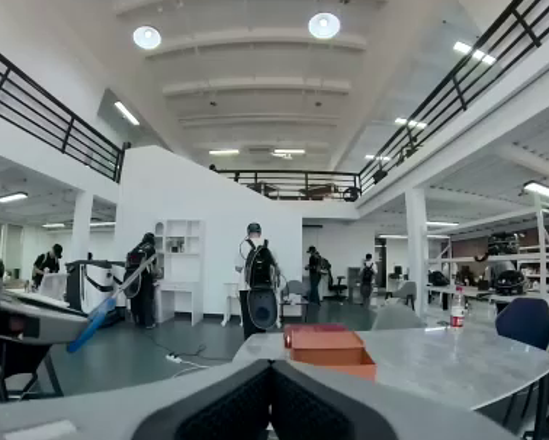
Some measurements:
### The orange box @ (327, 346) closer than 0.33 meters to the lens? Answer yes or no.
No

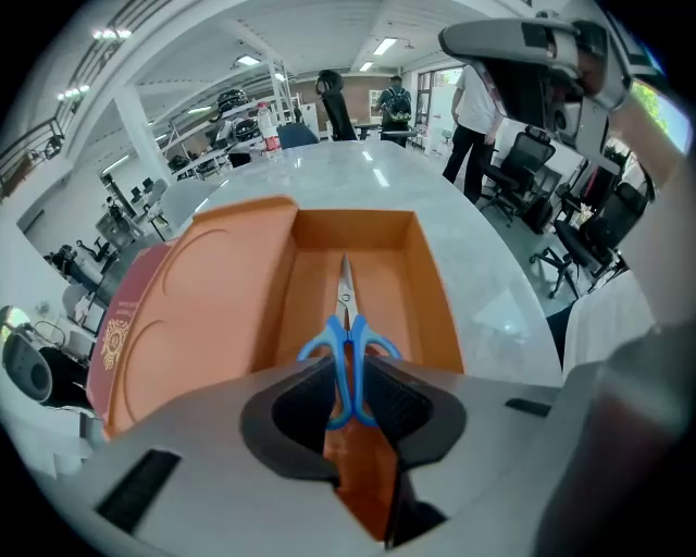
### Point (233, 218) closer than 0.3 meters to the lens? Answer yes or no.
Yes

